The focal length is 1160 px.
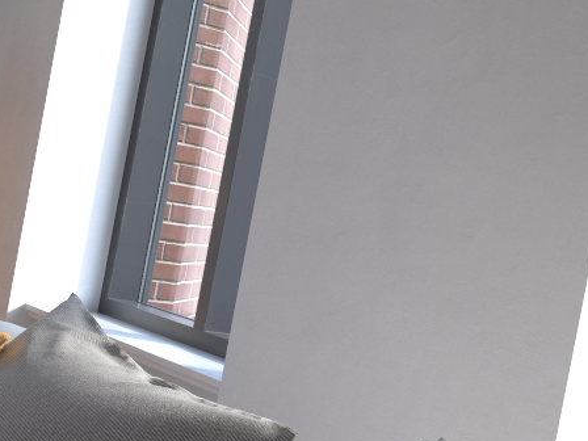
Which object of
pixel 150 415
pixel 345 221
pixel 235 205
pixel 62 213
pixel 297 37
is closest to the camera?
pixel 150 415

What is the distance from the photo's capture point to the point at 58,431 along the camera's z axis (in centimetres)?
117

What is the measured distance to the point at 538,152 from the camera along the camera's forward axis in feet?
7.07

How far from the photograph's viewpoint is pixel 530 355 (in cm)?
209

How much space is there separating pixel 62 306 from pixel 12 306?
96.7 inches

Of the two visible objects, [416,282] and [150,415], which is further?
[416,282]

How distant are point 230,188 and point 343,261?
1.05 metres

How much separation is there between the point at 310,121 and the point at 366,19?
0.87ft

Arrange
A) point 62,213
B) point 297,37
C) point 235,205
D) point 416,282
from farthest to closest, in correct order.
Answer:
point 62,213 → point 235,205 → point 297,37 → point 416,282

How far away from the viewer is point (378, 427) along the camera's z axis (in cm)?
236

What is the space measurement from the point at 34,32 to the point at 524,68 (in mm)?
2270

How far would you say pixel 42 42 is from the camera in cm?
395

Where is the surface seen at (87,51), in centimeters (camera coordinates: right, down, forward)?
(-70, -57, 393)

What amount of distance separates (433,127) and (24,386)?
51.5 inches

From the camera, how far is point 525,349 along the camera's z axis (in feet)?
6.90

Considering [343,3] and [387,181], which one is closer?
[387,181]

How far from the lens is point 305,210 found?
2.66m

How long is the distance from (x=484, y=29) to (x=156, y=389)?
4.32ft

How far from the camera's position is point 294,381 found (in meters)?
2.59

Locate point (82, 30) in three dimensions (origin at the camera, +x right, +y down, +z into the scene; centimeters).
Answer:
(-72, -64, 391)

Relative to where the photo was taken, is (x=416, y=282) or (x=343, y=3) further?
(x=343, y=3)

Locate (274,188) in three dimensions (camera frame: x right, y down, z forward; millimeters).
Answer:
(-46, -76, 2767)

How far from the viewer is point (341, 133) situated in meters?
2.60
